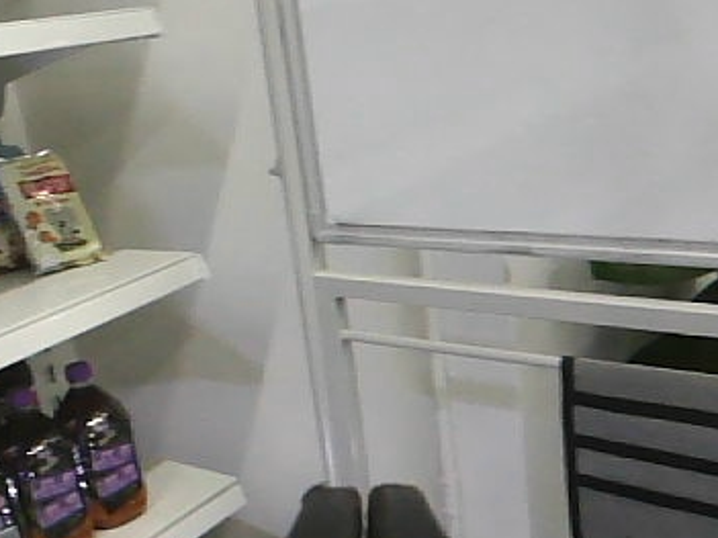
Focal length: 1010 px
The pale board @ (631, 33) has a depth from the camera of 0.7 m.
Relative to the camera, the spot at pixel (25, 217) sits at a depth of 1.2 m.
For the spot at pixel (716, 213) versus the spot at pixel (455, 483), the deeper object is the spot at pixel (455, 483).
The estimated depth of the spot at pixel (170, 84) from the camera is 1.2 m.
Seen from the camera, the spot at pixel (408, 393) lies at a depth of 1.4 m.
